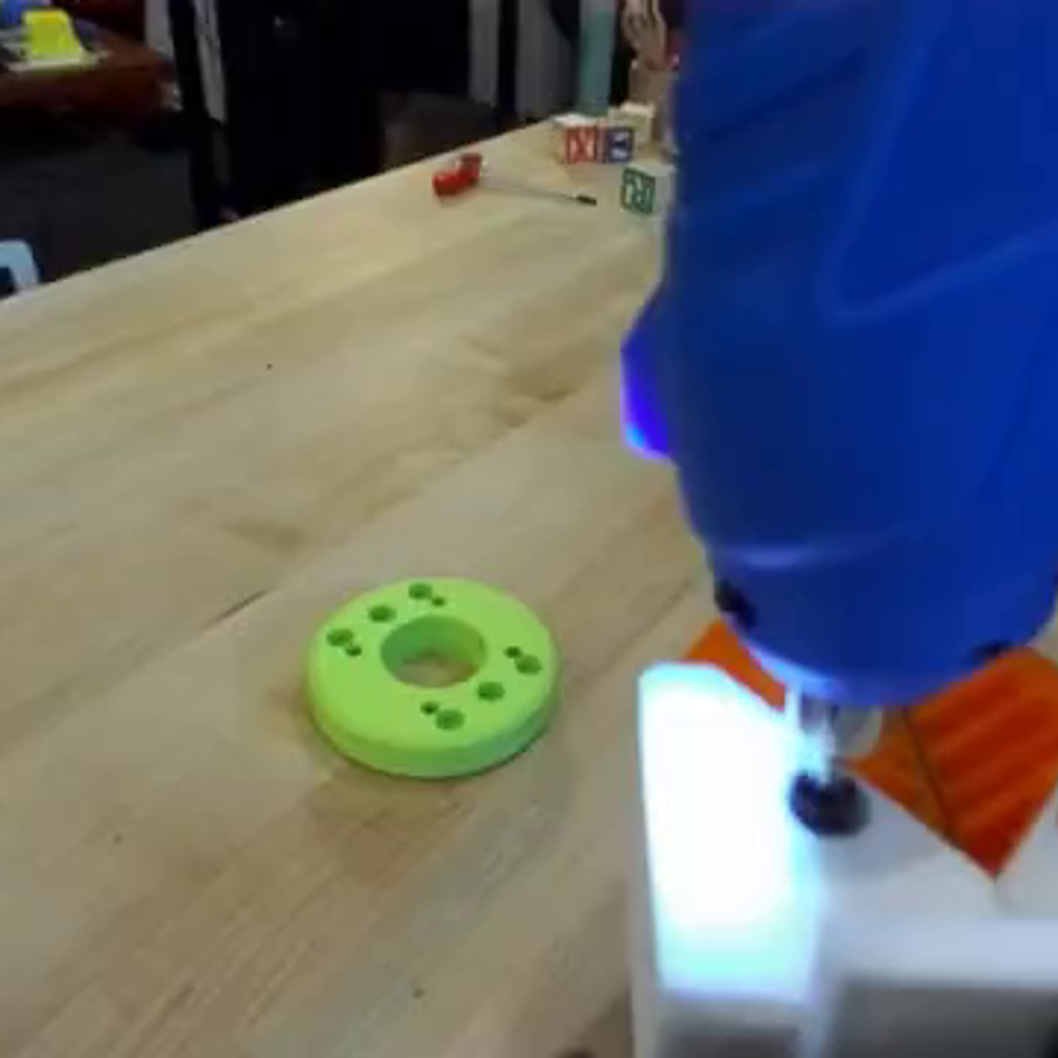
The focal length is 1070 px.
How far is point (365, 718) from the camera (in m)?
0.358
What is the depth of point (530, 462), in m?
0.528
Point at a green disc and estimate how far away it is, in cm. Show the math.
Location: (436, 650)
Opposite edges: (307, 678), (556, 678)
Size in the image = 556 - 307 = 249 px
Physical size ~ 8.7 cm
Distance from the camera = focal length * physical size / size in the image = 1070 * 8.7 / 249 = 37.4 cm
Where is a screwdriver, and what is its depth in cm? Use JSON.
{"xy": [462, 174], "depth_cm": 83.9}
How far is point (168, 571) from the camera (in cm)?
44.1
